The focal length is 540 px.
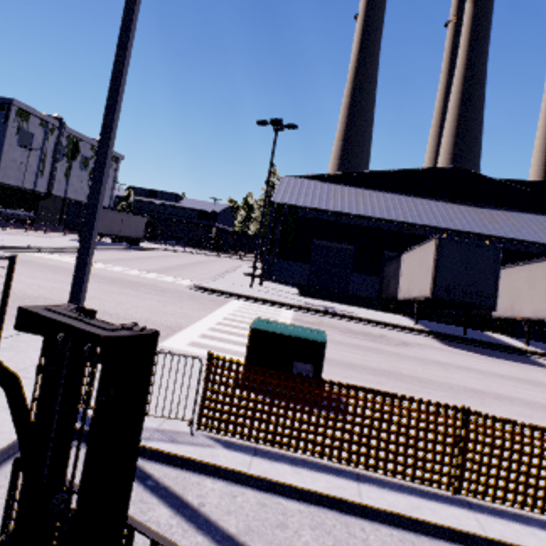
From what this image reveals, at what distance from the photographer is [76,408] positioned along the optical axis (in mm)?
2781

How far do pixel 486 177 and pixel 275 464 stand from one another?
37.2 m

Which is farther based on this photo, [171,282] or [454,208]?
[454,208]

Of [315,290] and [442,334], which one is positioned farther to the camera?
[315,290]

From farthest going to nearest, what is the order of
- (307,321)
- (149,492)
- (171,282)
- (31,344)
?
(171,282), (307,321), (31,344), (149,492)

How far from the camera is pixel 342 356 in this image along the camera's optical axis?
1694cm

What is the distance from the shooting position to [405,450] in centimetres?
731

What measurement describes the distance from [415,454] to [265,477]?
1969 millimetres

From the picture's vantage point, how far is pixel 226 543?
17.3ft

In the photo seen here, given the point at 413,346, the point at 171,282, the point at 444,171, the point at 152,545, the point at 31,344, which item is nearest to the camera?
the point at 152,545

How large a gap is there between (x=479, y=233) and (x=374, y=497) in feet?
98.0

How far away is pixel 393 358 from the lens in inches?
728

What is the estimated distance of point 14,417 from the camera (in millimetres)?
1766

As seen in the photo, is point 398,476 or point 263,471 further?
point 398,476

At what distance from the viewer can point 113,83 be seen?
708 centimetres

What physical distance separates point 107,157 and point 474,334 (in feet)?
83.5

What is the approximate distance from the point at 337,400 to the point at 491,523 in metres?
1.96

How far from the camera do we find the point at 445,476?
7293 mm

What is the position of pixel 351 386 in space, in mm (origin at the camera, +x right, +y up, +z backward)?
(931, -1367, -7351)

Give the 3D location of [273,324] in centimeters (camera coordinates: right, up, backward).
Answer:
(-5, -89, -1059)

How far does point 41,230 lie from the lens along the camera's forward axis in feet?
180

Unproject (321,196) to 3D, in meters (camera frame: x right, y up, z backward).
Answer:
(3.09, 5.42, -37.03)

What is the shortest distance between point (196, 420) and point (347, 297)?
3354 cm
